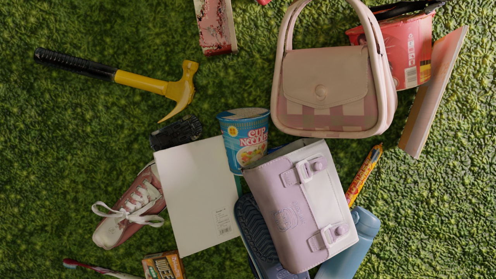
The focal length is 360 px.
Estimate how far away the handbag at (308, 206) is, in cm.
61.1
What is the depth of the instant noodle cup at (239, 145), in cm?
65.2
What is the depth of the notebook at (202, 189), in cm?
67.7
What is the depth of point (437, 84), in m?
0.592
